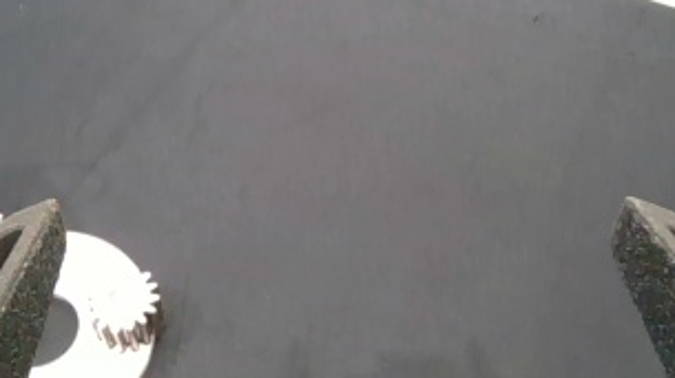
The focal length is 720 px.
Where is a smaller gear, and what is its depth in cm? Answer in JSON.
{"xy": [122, 308], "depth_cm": 41.0}
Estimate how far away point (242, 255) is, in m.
0.468
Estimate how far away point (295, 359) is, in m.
0.428
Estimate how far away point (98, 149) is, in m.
0.517
